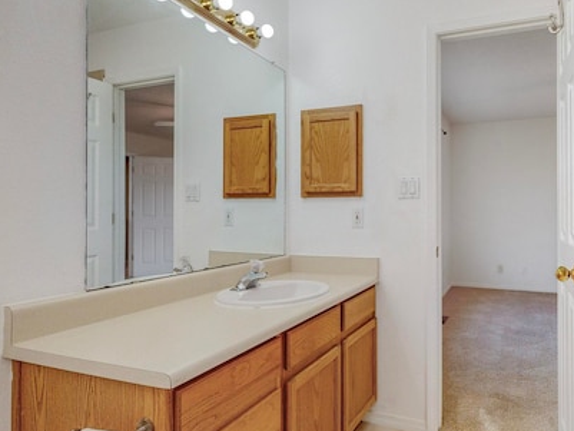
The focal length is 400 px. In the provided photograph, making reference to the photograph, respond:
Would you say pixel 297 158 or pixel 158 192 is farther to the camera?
pixel 297 158

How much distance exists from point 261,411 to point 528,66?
343 centimetres

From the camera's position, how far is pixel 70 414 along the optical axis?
1.08m

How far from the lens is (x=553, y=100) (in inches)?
156

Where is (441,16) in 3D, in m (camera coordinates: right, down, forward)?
(0.78, -1.00, 1.89)

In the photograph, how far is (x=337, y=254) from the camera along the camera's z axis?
2.19m

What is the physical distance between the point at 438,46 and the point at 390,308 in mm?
1374

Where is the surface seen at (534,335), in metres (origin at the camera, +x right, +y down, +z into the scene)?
(2.15, 1.05, 3.21)

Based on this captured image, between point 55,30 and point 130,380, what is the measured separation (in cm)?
102

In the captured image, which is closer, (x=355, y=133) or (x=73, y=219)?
(x=73, y=219)

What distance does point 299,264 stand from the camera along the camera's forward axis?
2.27m

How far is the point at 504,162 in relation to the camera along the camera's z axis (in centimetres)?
506

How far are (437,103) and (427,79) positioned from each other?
13 cm

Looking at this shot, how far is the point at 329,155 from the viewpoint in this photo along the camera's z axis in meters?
2.18

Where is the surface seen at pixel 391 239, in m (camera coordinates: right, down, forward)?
(0.55, 0.13, 2.03)

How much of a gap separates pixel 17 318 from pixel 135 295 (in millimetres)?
343

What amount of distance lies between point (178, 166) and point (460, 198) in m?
4.69

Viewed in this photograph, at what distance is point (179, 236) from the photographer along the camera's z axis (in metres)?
1.73

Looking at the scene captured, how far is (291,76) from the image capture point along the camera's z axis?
2.34 m

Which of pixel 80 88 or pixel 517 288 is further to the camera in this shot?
pixel 517 288

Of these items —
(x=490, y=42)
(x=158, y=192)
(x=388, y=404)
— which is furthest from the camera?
(x=490, y=42)

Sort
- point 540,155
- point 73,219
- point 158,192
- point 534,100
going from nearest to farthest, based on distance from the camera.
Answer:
point 73,219
point 158,192
point 534,100
point 540,155

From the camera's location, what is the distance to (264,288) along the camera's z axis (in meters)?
1.83
